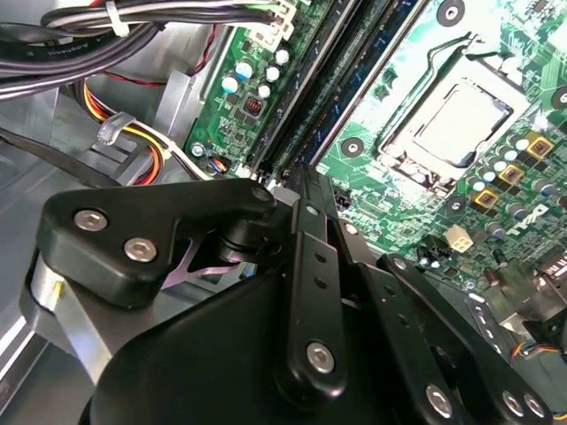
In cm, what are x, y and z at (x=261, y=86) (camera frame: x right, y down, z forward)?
(-1.0, -5.9, 16.5)

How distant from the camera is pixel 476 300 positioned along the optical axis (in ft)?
0.841

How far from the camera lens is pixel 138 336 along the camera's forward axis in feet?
0.199

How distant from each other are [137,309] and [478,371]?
3.15 inches

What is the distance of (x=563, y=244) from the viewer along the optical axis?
0.225 meters

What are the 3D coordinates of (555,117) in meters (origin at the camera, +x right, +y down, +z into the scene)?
(0.141, -0.048, 0.179)

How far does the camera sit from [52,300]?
74 millimetres

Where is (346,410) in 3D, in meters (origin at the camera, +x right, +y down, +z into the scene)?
(0.012, 0.036, 0.063)

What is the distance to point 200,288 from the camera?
0.276 metres

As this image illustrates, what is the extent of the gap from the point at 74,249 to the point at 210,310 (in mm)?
28

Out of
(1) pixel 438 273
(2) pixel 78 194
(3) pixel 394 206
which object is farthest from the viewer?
(1) pixel 438 273

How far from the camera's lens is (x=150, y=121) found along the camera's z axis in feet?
0.667

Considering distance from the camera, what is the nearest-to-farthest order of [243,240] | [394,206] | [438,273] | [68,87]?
[243,240] → [68,87] → [394,206] → [438,273]

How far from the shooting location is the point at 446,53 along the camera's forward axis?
0.536 ft

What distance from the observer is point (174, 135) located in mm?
199

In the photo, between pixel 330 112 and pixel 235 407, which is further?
pixel 330 112

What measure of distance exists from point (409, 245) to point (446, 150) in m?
0.071

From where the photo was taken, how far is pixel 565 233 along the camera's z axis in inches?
8.67

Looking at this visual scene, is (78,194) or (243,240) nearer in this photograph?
(78,194)

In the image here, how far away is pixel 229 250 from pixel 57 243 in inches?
1.99

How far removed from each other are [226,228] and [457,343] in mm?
72

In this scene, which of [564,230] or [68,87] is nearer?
[68,87]
